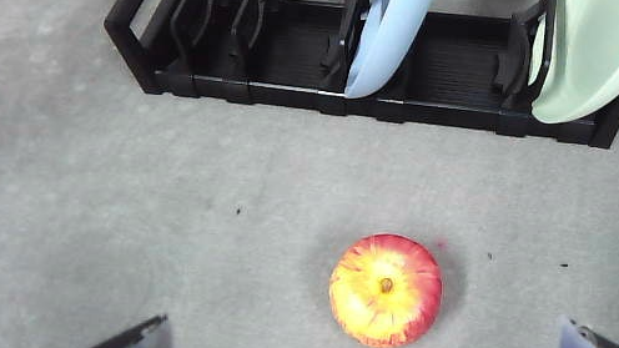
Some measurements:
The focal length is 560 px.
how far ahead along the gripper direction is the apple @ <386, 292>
18.6 centimetres.
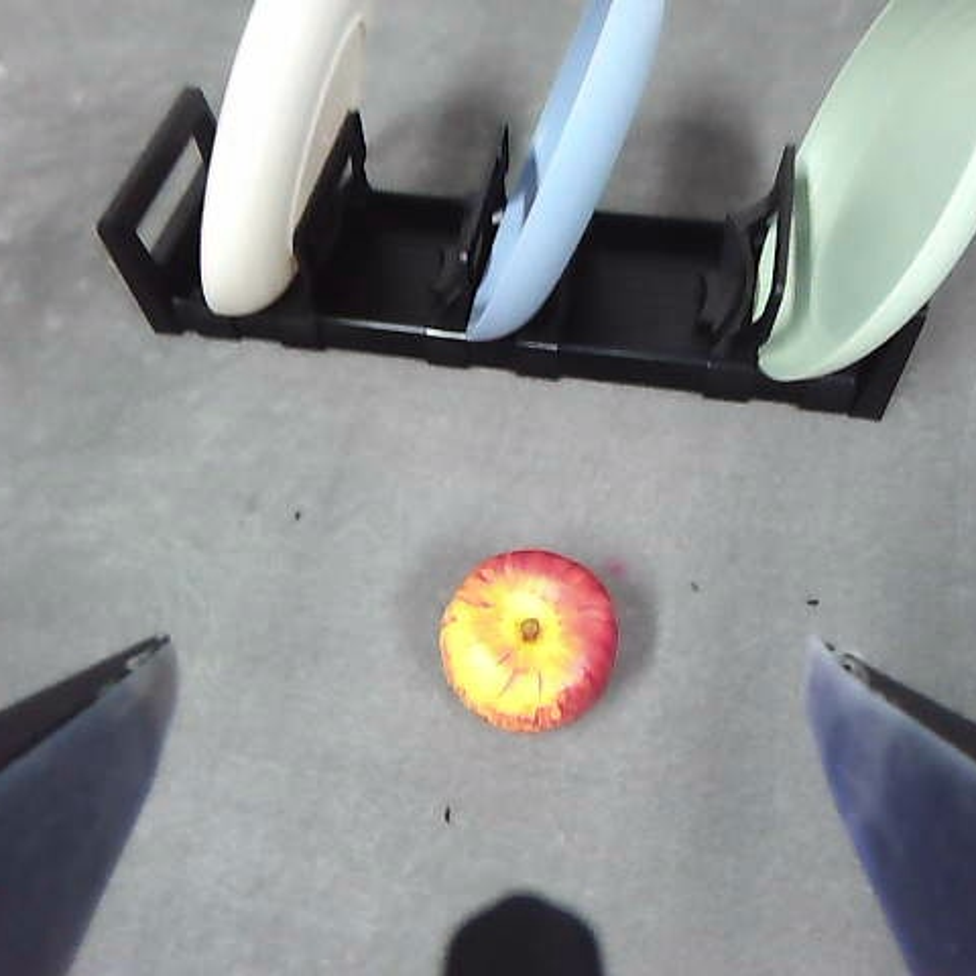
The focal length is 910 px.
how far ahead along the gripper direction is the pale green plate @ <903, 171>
33.6 centimetres.
